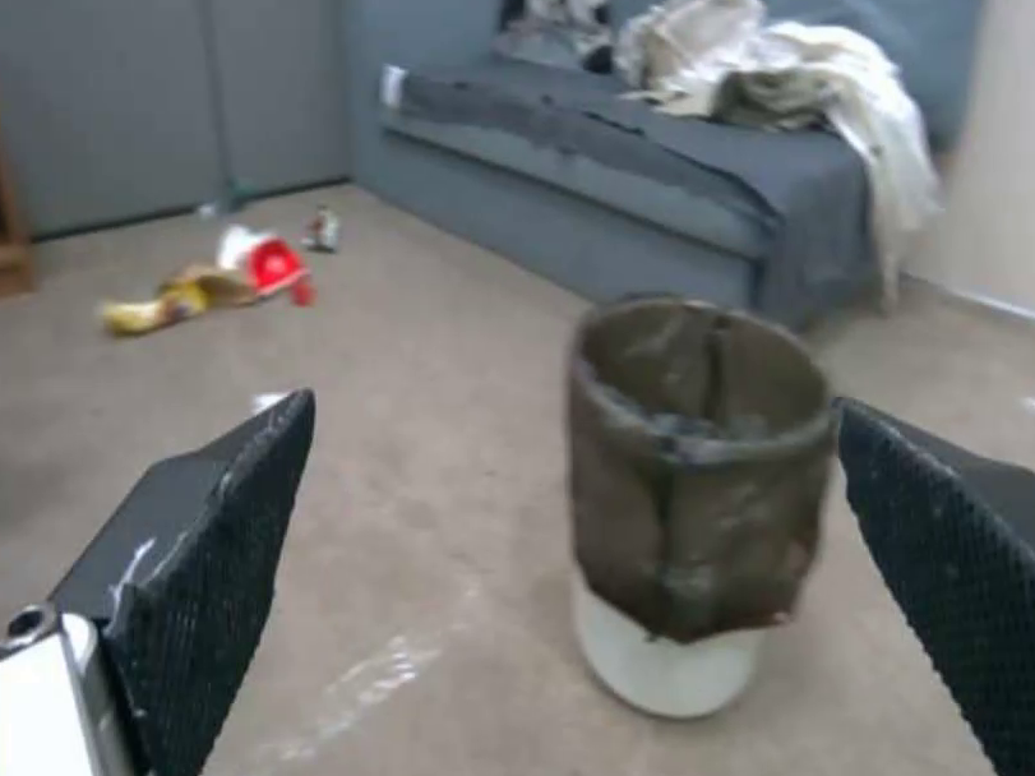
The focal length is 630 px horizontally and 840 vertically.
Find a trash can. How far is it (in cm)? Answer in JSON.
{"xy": [694, 495], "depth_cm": 47.1}
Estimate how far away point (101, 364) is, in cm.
107.2
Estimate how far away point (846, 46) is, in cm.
130.9
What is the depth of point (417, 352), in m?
1.155
